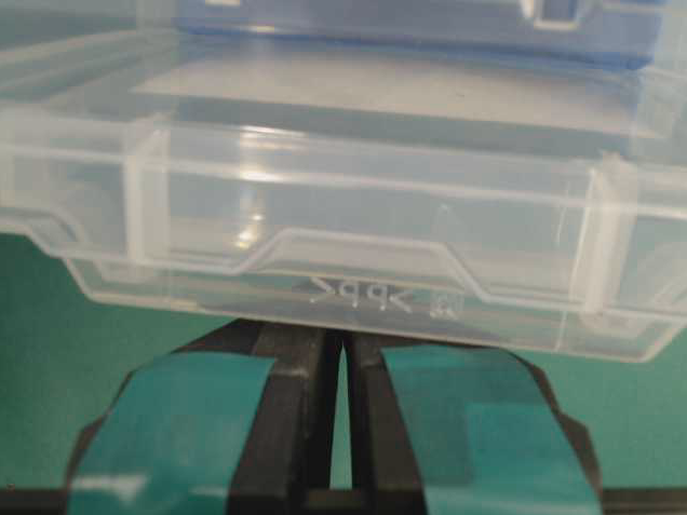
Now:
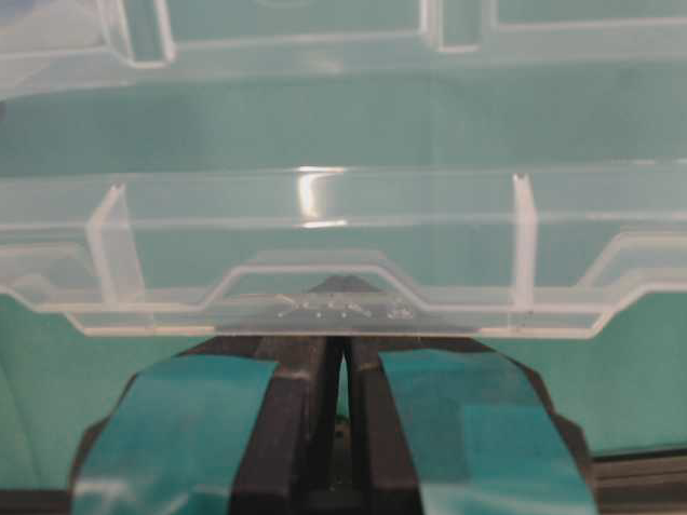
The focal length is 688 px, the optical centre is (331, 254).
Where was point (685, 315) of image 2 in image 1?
out of view
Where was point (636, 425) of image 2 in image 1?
out of view
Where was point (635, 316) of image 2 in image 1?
out of view
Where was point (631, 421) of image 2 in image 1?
out of view
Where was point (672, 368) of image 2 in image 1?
out of view
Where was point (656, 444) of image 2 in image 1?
out of view
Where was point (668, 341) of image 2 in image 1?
out of view
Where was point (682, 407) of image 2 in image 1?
out of view
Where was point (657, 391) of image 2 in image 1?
out of view
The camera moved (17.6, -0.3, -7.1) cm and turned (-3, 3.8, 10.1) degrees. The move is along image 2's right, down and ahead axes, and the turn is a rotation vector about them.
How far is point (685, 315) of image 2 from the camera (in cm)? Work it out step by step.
Match in image 1: out of view, so can't triangulate
Depth ≈ 35.8 cm
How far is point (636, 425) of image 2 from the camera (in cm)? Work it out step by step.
Match in image 1: out of view, so can't triangulate
Depth ≈ 38.4 cm
